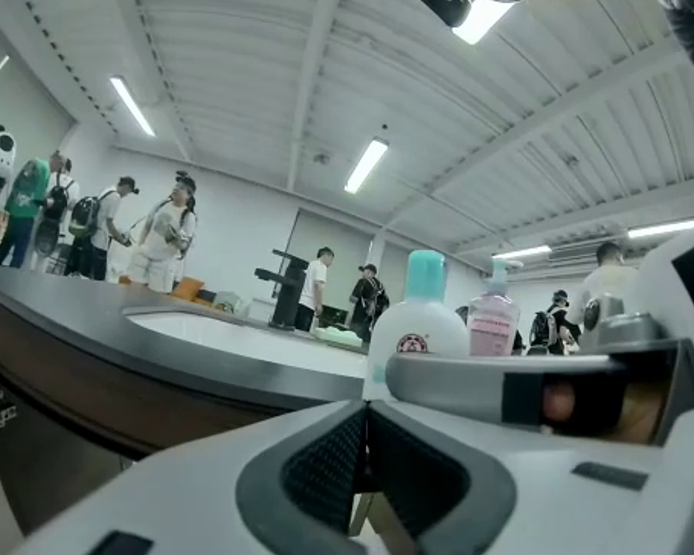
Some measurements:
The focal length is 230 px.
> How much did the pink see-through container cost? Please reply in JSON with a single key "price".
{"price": "can't tell from the photo"}
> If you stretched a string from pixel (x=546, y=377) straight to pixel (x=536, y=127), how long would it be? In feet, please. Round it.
8 feet
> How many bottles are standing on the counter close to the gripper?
There are two bottles near the gripper.
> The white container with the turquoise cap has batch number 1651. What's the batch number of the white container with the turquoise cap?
1651
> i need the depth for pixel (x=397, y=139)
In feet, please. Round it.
8 feet
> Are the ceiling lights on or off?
They're on.
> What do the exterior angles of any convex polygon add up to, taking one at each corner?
360 degrees
